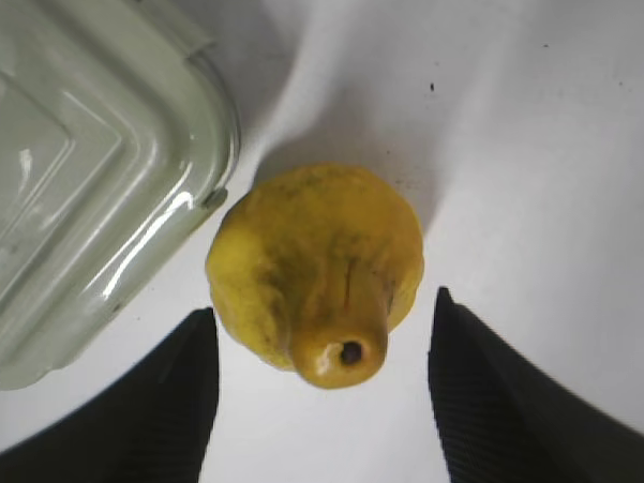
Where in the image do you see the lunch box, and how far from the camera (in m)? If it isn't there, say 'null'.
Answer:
(79,171), 0.144 m
